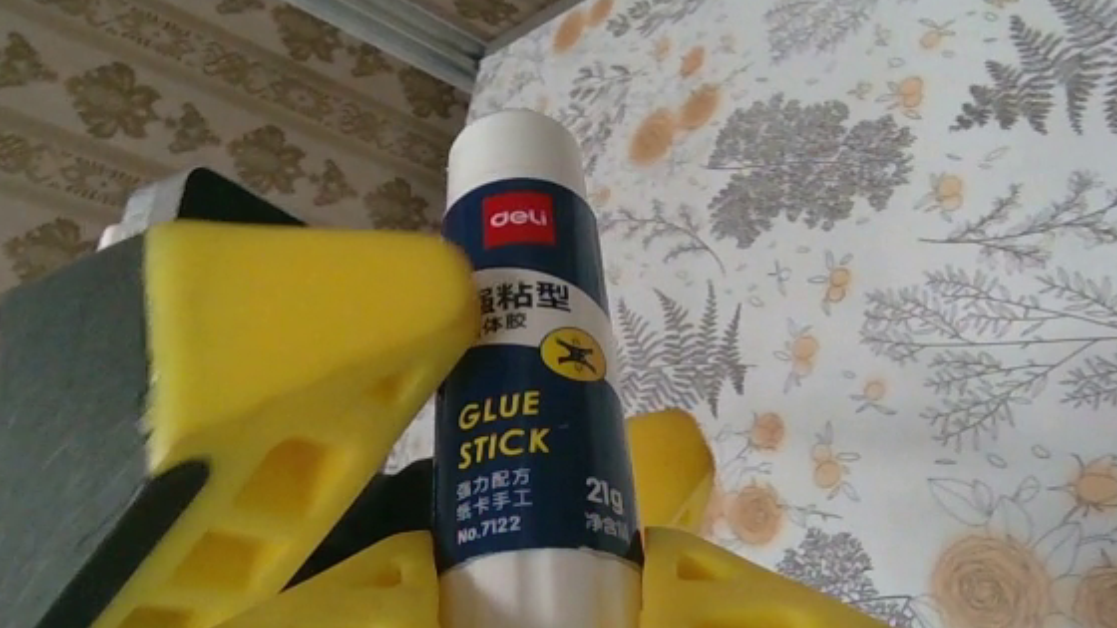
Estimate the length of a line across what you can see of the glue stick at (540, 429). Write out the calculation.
True span ≈ 2.2 cm
Edge pixels: (437, 435), (622, 426)
Span in the image = sqrt((622 - 437)^2 + (435 - 426)^2) = 185 px
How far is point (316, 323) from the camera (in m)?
0.086
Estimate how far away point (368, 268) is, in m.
0.093
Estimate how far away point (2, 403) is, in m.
0.096
